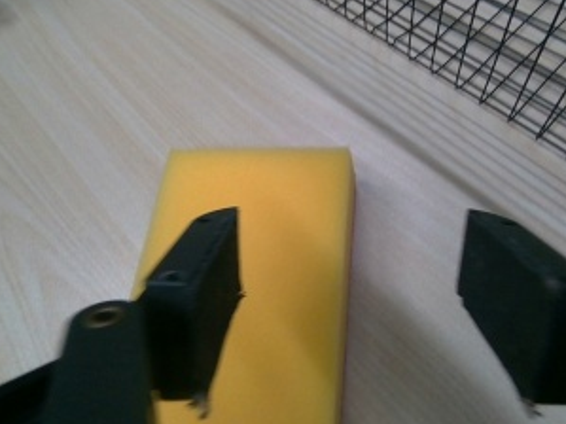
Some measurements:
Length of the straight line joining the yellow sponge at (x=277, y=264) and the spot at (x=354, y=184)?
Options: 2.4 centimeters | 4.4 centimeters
4.4 centimeters
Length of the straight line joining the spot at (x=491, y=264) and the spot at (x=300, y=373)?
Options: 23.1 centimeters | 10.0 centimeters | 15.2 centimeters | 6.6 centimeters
6.6 centimeters
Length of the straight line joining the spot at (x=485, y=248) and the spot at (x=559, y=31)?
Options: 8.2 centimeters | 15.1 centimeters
15.1 centimeters
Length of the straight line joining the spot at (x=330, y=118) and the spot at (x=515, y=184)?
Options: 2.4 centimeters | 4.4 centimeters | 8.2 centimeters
8.2 centimeters
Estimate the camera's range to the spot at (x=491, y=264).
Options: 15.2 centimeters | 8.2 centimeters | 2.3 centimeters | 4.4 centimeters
8.2 centimeters
